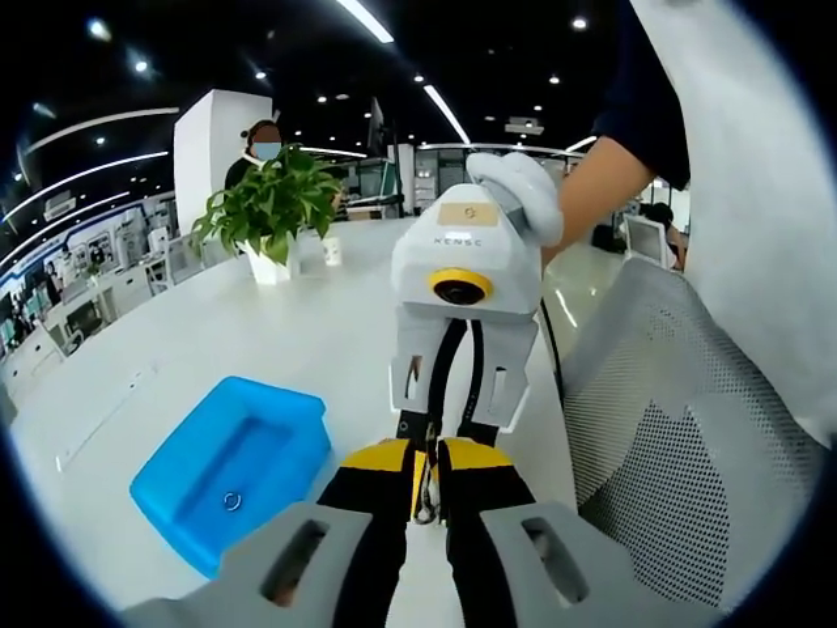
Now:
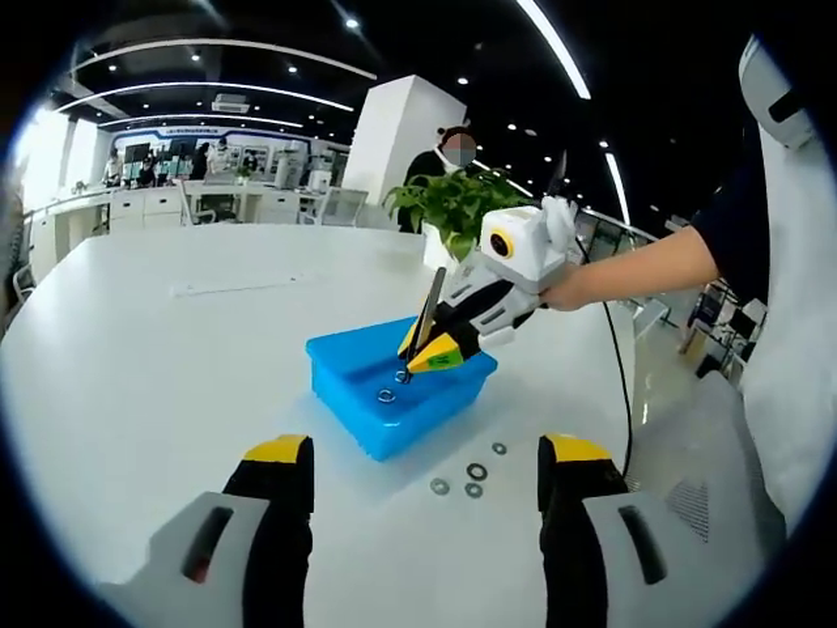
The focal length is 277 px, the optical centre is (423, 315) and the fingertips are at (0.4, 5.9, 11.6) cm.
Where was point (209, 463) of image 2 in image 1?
out of view
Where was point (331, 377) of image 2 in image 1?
[167, 515]
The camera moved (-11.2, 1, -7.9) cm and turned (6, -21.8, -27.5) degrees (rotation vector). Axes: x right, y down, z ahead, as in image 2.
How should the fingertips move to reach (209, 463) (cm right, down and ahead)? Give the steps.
In image 1: out of view, so can't triangulate
Depth: about 13.6 cm
Right of the camera: about -15.9 cm
Down from the camera: about 11.0 cm
Offset = (right, down, depth) - fingertips = (-15.9, 11.0, 13.6) - (0.4, 5.9, 11.6) = (-16.3, 5.1, 2.0) cm
Would closing now pinch that exact spot? no
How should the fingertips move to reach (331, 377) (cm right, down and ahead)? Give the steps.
In image 1: (167, 515)
Lens distortion: too large to triangulate
Depth: about 20.6 cm
Right of the camera: about -7.3 cm
Down from the camera: about 4.9 cm
Offset = (right, down, depth) - fingertips = (-7.3, 4.9, 20.6) - (0.4, 5.9, 11.6) = (-7.7, -1.0, 9.0) cm
Would closing now pinch that exact spot? no
